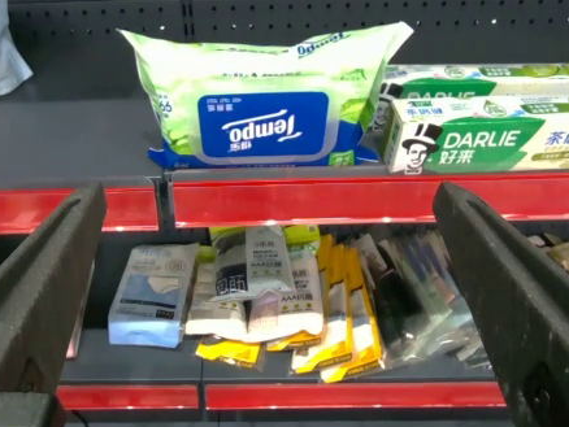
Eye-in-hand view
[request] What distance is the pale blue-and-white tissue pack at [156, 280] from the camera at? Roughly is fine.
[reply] Approximately 74 cm
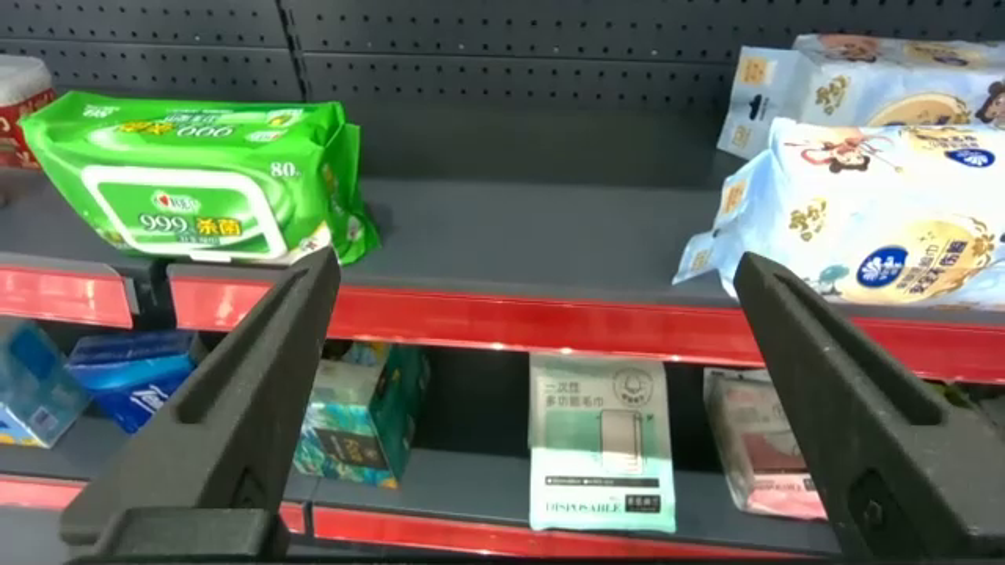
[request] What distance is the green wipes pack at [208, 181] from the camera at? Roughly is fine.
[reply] Approximately 32 cm
